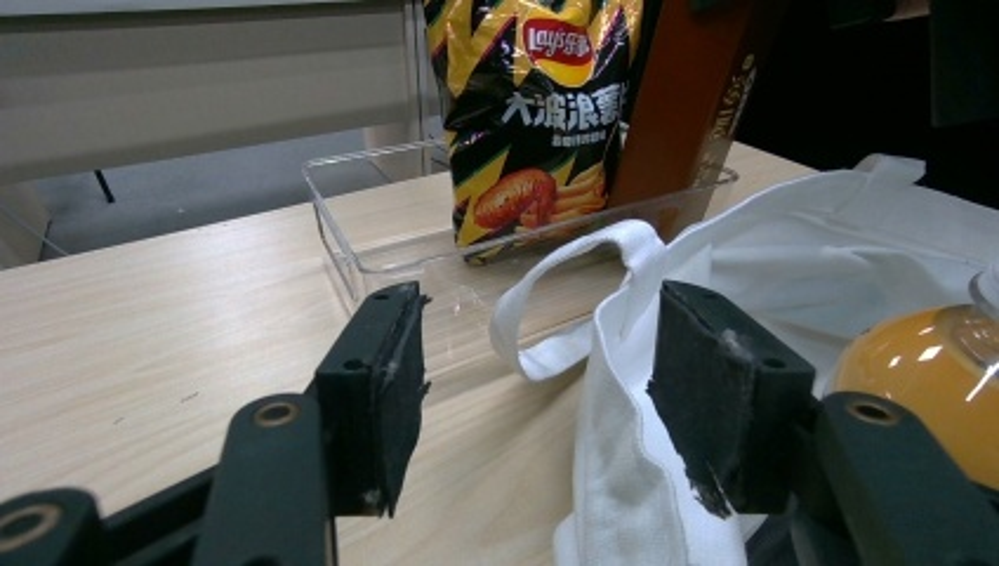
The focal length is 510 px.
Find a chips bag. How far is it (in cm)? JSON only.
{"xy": [531, 57], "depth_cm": 29.9}
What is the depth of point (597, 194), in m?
0.35
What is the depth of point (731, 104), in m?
0.30
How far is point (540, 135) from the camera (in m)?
0.32
